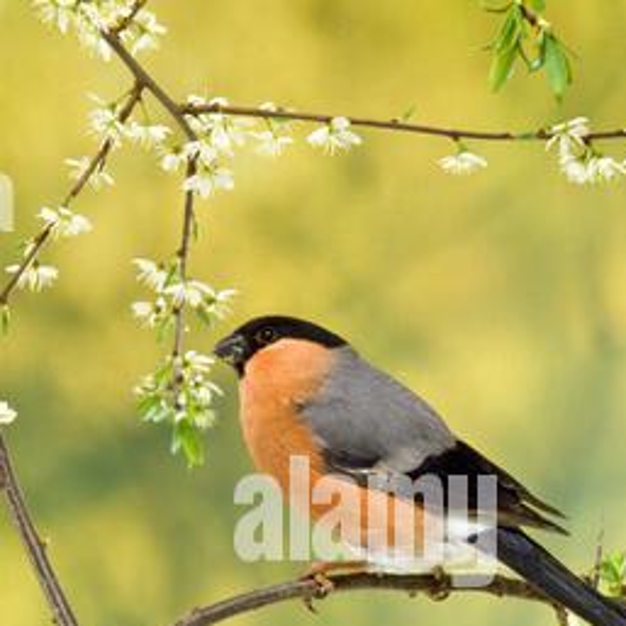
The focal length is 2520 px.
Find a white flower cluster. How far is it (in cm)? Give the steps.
Location: (183, 371)
Opposite edges: (171, 261), (191, 464)
Span in the image = sqrt((191 - 171)**2 + (464 - 261)**2) = 204 px
True span ~ 5.8 cm
Distance from the camera = focal length * true span / span in the image = 2520 * 5.8 / 204 = 71.6 cm
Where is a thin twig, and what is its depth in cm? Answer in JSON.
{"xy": [425, 127], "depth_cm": 68.4}
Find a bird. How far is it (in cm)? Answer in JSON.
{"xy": [390, 456], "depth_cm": 72.1}
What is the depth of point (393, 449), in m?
0.721
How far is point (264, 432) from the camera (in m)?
0.740
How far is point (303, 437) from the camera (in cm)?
73.4
